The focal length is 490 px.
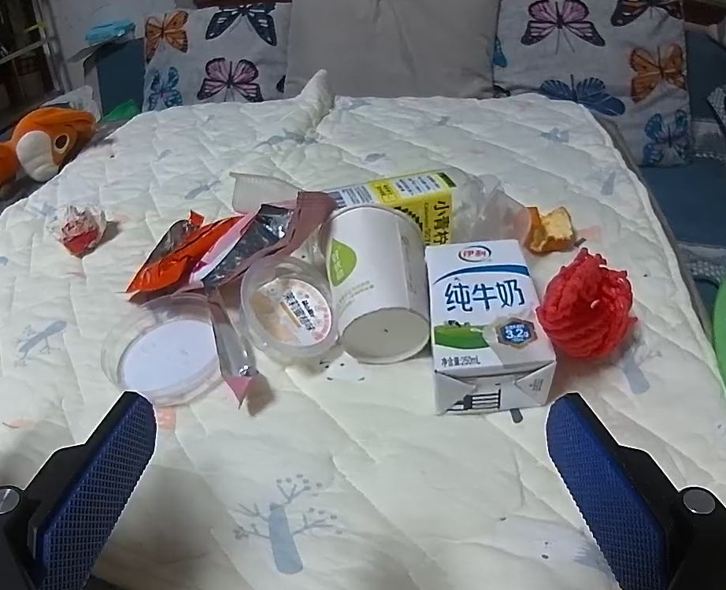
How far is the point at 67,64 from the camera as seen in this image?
1661 mm

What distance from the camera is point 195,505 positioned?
9.14 inches

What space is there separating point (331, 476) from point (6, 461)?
0.734ft

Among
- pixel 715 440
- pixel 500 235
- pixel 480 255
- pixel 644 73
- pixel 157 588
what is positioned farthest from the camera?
pixel 644 73

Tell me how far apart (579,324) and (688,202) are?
39.47 inches

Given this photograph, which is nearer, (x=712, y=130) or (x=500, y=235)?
(x=500, y=235)

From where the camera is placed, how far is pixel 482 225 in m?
0.320

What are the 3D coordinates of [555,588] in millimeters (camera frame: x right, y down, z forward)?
(89, 137, 182)

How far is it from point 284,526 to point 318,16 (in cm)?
132.2

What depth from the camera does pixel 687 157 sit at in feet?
3.596

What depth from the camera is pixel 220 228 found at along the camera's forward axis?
1.169ft

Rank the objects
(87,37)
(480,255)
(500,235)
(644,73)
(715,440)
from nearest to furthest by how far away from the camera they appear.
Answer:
(715,440)
(480,255)
(500,235)
(644,73)
(87,37)

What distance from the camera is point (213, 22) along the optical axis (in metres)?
1.216

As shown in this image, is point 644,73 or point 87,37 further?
point 87,37

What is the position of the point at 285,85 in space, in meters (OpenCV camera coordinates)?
(-0.224, -0.605, 1.303)

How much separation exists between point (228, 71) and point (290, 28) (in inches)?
8.68

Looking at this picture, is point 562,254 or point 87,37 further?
point 87,37

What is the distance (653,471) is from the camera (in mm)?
78

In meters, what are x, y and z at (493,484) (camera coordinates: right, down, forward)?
(0.067, 0.098, 0.230)

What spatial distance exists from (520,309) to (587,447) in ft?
0.576

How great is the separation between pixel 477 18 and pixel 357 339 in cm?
113.0

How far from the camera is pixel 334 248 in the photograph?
0.303m

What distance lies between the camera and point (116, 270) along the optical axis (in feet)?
1.347
